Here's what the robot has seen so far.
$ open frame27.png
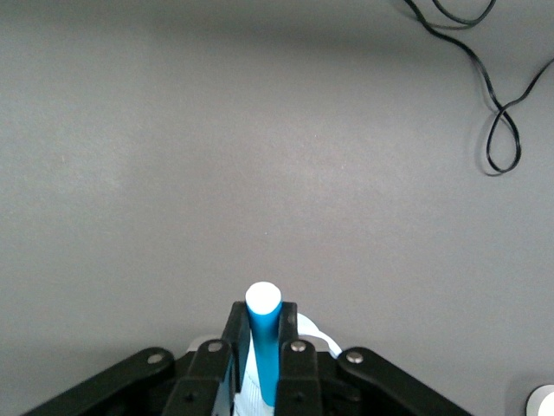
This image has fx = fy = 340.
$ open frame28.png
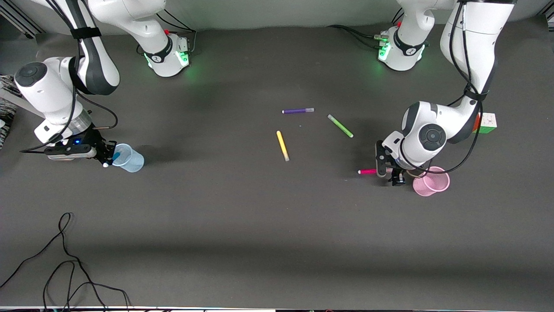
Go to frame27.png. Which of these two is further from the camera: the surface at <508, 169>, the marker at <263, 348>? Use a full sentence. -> From the camera's viewpoint, the farther of the surface at <508, 169> and the marker at <263, 348> is the surface at <508, 169>.
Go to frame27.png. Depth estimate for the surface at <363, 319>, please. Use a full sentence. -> The surface at <363, 319> has a depth from the camera of 33.6 centimeters.
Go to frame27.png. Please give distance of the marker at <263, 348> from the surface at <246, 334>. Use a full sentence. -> The distance of the marker at <263, 348> from the surface at <246, 334> is about 1.6 centimeters.
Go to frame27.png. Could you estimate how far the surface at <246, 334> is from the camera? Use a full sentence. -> The estimated depth of the surface at <246, 334> from the camera is 15.2 centimeters.
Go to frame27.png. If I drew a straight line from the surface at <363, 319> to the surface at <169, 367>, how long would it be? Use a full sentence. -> The Euclidean distance from the surface at <363, 319> to the surface at <169, 367> measures 26.3 centimeters.
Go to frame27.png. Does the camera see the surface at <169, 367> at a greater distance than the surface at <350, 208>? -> No
